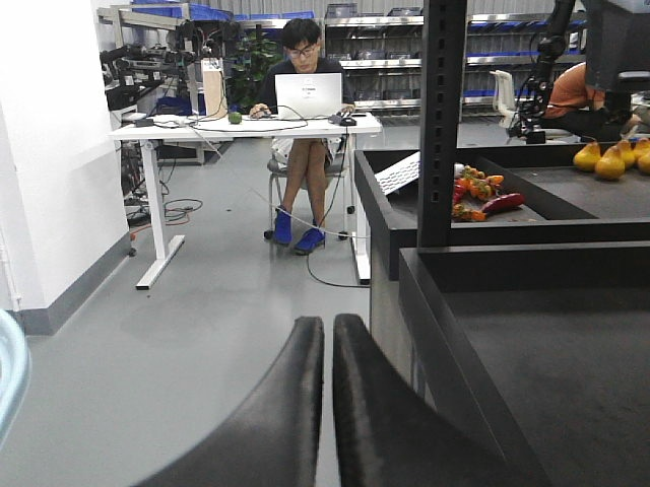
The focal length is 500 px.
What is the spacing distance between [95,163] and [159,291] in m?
0.728

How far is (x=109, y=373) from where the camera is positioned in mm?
1810

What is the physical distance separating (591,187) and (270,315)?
135.3 centimetres

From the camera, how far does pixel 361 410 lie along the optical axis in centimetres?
7.8

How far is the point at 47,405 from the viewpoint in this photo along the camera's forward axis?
165.1 cm

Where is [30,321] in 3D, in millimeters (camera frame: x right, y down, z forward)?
(-1177, 381, 2059)

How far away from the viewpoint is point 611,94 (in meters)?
2.030

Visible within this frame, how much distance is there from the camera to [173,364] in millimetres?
1852

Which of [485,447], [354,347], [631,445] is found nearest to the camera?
[354,347]

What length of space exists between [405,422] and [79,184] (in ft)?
8.428

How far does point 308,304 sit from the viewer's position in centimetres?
228.0

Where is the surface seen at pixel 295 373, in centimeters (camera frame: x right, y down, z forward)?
(-0.5, 2.6, 8.9)

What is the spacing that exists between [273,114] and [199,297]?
107.2 cm

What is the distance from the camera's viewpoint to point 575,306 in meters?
0.750

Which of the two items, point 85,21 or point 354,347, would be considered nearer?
point 354,347

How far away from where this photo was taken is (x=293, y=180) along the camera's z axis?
2.832 meters

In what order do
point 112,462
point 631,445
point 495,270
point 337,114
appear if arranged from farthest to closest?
point 337,114 > point 112,462 > point 495,270 > point 631,445

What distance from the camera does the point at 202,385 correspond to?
5.700 ft

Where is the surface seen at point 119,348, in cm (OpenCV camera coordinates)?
(-78.6, 47.2, 196.9)

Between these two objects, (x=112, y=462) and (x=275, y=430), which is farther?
(x=112, y=462)

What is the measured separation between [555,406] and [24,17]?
2272mm

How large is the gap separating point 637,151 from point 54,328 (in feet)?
7.333

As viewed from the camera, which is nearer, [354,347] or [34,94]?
[354,347]
